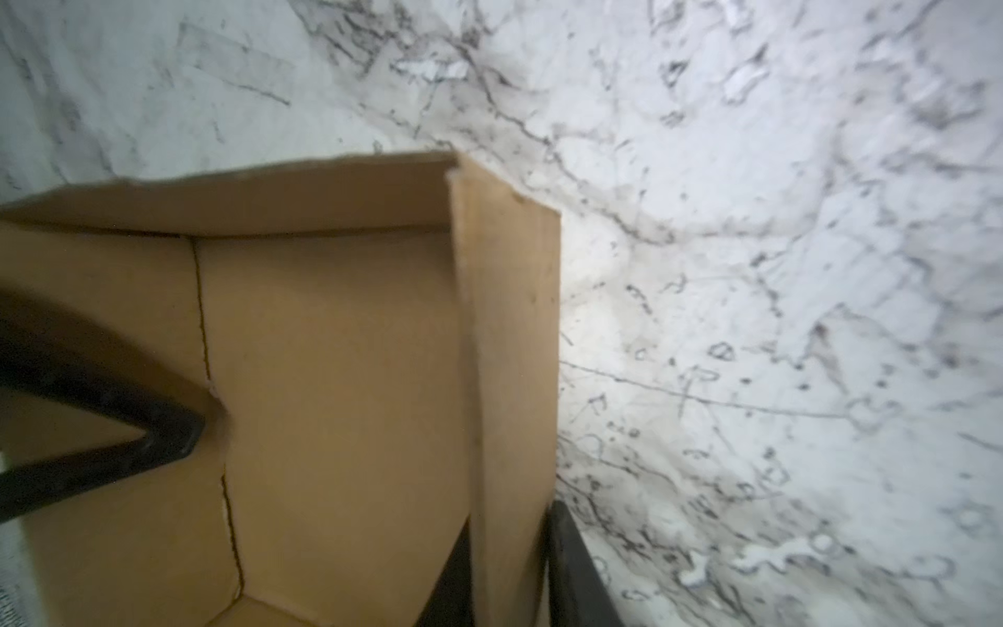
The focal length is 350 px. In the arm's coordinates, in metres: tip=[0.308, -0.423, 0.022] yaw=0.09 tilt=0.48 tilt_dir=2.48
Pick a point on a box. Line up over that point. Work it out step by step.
Box: pixel (332, 301)
Going straight down, the gripper lands at: (525, 495)
Error right in the picture ≈ -0.059 m
Error up in the picture ≈ 0.054 m
Picture right, in the arm's axes = (cos(yaw), sin(yaw)) = (cos(0.09), sin(0.09)) = (0.996, 0.090)
Picture up, in the arm's axes = (-sin(yaw), cos(yaw)) = (-0.090, 0.996)
Move = error right × picture right + error up × picture up = -0.059 × (0.996, 0.090) + 0.054 × (-0.090, 0.996) = (-0.064, 0.048) m
Target = tip + move = (0.308, -0.423) + (-0.064, 0.048) = (0.244, -0.375) m
Length of the move = √((-0.064)² + 0.048²) = 0.080 m
Lined up to begin with (within 0.02 m)? 0.080 ≥ 0.02, so no
